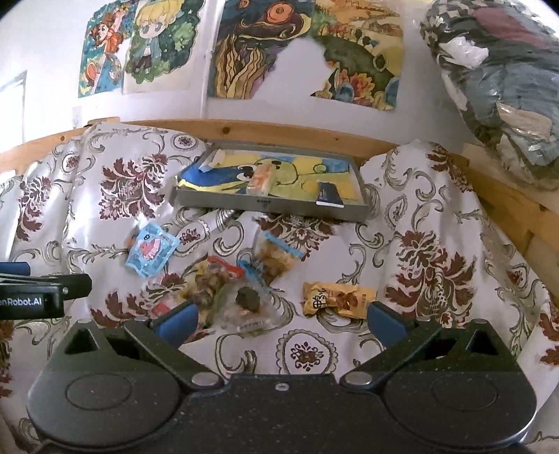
**how far away is the gray tray seen at 271,205 from the camera in this shot
[A] 44.4 centimeters [B] 22.3 centimeters [C] 88.4 centimeters [D] 11.2 centimeters**
A

**delta depth the point at 456,323 vs the point at 110,345?
[A] 3.5 centimeters [B] 17.8 centimeters [C] 10.3 centimeters [D] 6.0 centimeters**
B

**How much is the distance from the point at 337,126 to the point at 506,249?
[A] 236.5 centimeters [B] 51.8 centimeters [C] 505.5 centimeters [D] 110.7 centimeters**
B

**Would the point at 337,126 be farther from the viewpoint than the point at 473,177?
[A] Yes [B] No**
A

**I want to know how far the point at 267,78 is from the camera.
[A] 30.5 centimeters [B] 60.8 centimeters [C] 241.9 centimeters [D] 121.3 centimeters**
B

